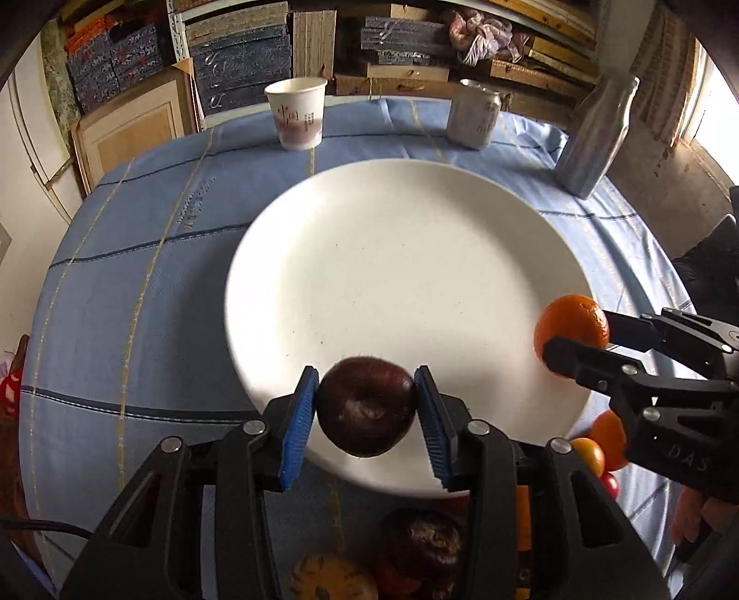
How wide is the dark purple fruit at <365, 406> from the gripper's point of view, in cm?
3.9
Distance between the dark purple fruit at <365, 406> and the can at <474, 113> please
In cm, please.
35.7
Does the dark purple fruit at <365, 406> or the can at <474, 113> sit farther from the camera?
can
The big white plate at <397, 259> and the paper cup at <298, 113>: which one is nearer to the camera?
big white plate
